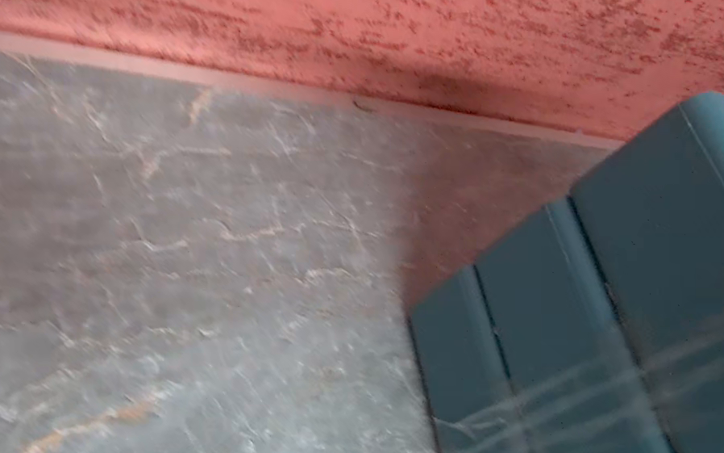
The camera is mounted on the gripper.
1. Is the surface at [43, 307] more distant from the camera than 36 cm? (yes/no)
No.
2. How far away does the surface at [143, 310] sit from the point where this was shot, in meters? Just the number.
0.316
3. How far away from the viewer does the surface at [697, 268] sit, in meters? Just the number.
0.267
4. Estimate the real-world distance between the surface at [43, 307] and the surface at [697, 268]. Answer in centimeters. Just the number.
32.6
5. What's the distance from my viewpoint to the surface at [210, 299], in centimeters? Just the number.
34.4
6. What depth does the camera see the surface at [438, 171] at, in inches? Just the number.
20.8
